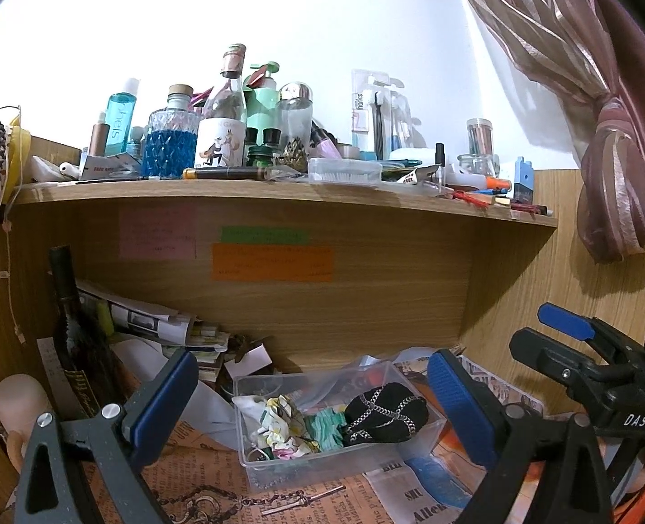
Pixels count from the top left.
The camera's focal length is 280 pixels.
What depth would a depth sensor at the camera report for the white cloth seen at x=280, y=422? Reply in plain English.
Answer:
Maybe 24.3 centimeters.
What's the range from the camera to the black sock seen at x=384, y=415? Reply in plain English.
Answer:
29.1 centimeters or so.
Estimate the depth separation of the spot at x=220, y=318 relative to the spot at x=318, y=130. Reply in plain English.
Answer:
I'd say 9.6 centimeters.
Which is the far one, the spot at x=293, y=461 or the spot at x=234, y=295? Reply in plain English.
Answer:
The spot at x=234, y=295.
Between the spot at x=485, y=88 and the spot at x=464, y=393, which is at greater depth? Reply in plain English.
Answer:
I'd go with the spot at x=485, y=88.
